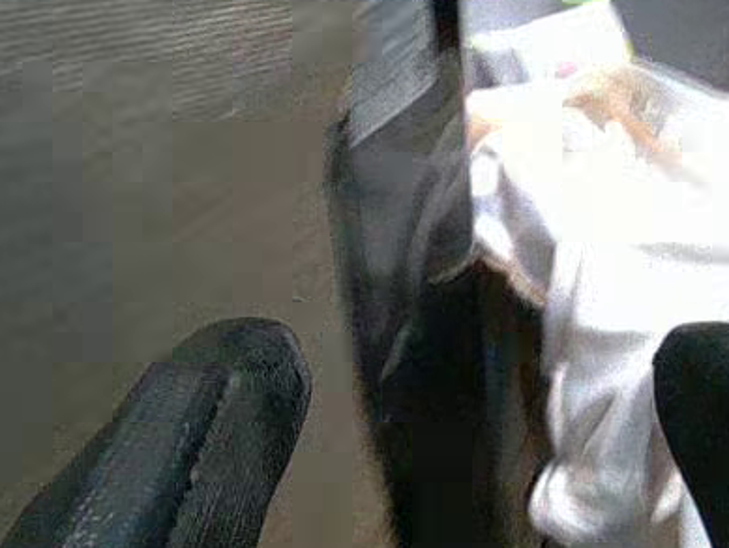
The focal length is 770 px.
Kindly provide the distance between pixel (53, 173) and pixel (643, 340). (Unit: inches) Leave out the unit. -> 9.3
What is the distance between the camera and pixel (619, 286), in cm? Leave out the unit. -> 32.1
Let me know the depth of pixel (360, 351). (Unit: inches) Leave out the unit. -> 11.0
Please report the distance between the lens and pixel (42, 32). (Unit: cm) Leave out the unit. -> 15.0
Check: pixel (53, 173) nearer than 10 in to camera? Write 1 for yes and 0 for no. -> 1
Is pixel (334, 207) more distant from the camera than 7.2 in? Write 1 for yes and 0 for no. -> 1
